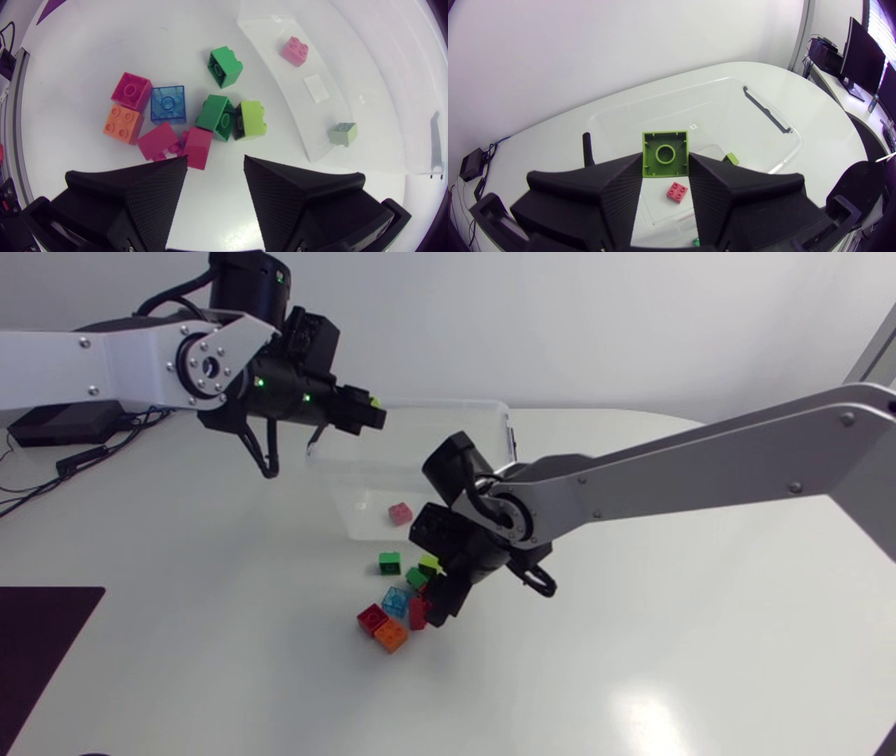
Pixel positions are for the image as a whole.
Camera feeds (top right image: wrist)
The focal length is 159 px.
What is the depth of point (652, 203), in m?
0.28
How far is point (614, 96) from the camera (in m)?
0.55
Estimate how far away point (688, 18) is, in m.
0.50
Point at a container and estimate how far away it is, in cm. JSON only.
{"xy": [766, 111], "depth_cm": 23.3}
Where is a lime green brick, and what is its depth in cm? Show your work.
Position in the image: (665, 152)
Opposite edges: (665, 131), (665, 176)
Span in the image = 176 − 131 = 45 px
Actual span ≈ 3.1 cm
Distance = focal length × actual span ÷ span in the image = 159 × 3.1 ÷ 45 = 11.0 cm
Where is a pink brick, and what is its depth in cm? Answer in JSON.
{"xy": [677, 192], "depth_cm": 28.1}
